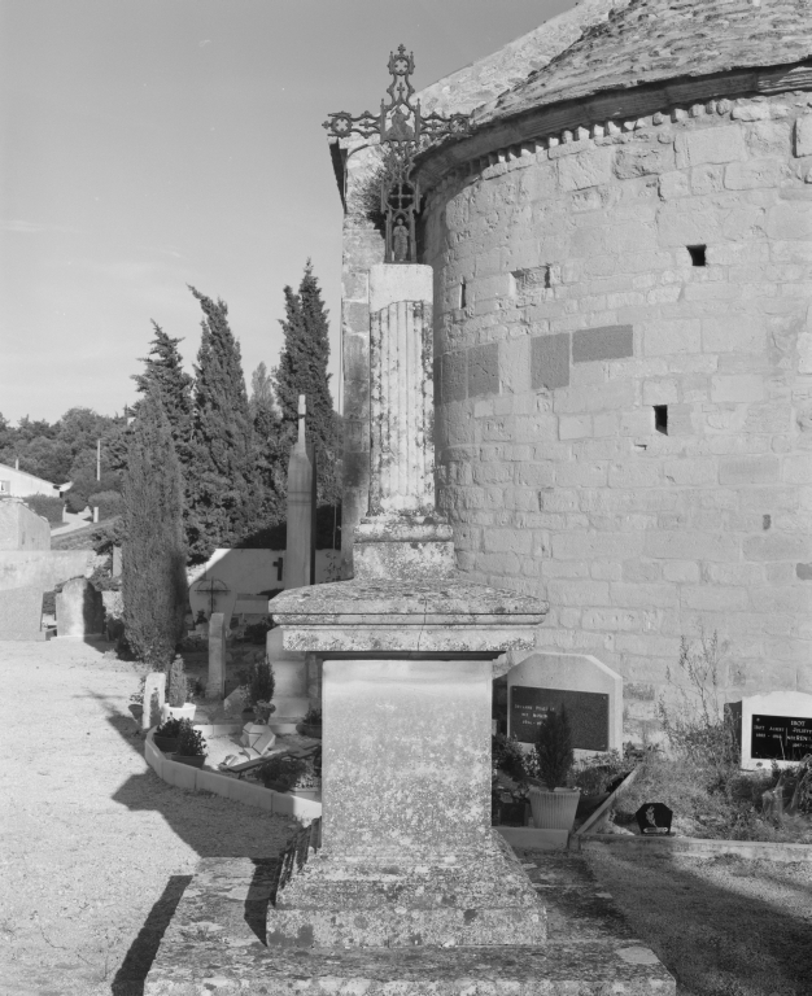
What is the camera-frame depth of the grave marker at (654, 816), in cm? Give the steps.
Edges: (635, 817), (673, 817)
True size across the view ≈ 25.7 cm
Size in pixels = 673 − 635 = 38 px
Focal length ≈ 1090 px
Distance = focal length × true size / size in pixels = 1090 × 25.7 / 38 = 737.2 cm
